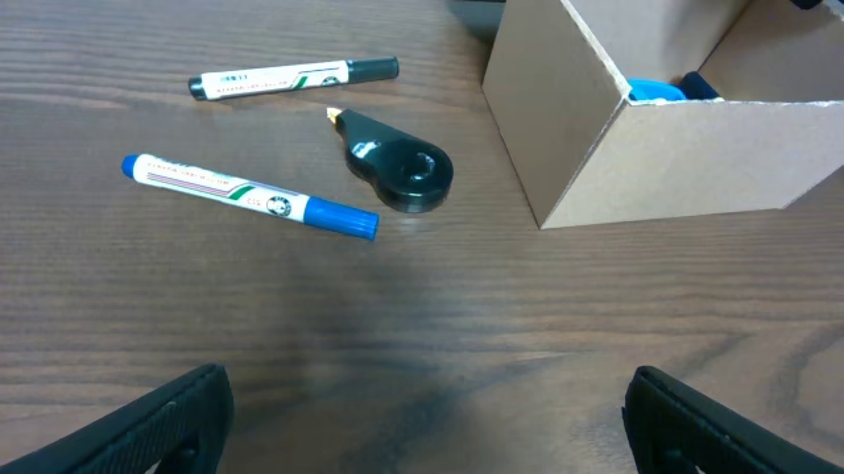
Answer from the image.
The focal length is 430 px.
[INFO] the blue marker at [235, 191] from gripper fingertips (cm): 17.4
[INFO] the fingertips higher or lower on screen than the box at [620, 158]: lower
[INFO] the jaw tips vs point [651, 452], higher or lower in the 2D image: higher
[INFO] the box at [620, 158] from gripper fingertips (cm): 16.8
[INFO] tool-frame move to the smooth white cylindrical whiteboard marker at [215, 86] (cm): 13.2 to the left, 4.0 up and 21.2 forward
